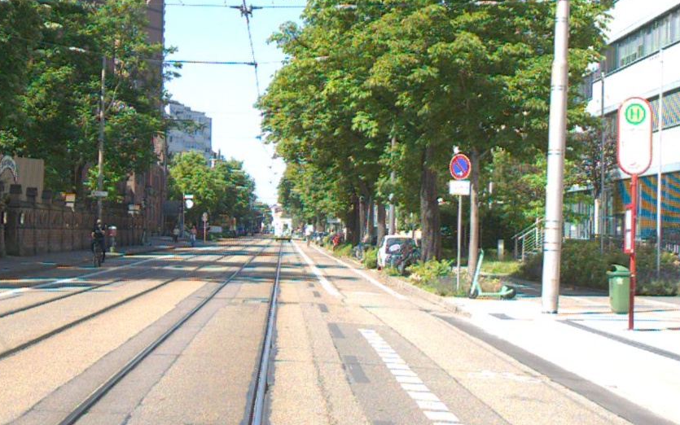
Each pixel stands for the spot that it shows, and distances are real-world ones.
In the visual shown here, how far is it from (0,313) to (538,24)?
2431 centimetres

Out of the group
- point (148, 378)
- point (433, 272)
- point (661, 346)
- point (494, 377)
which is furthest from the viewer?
point (433, 272)

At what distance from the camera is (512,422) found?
35.5 ft

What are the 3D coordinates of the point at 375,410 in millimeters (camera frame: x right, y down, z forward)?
(293, 1559, 10934)

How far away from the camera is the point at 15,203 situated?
54.7 meters

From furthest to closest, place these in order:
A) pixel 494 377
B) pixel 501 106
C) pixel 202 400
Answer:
pixel 501 106 > pixel 494 377 > pixel 202 400

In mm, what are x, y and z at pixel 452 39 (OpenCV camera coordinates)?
(2666, -3943, 31824)

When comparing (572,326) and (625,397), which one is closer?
(625,397)

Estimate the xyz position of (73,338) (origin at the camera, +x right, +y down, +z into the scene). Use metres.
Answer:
(-3.38, 1.53, 16.48)

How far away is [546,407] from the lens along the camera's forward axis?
472 inches

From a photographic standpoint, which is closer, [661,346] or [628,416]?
[628,416]

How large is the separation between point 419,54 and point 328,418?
23276 millimetres

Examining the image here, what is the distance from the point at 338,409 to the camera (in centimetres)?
1099

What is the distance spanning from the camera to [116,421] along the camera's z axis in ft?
32.6

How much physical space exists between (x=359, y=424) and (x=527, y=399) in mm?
2788

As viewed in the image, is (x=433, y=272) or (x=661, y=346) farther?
(x=433, y=272)

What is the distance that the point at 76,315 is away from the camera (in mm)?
20533

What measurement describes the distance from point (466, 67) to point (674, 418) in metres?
21.8

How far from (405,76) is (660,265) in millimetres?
8210

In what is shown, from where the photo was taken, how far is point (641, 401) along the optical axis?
13078mm

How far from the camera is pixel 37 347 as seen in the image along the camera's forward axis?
50.2 feet

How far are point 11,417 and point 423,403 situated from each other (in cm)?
373

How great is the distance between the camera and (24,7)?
5090 cm
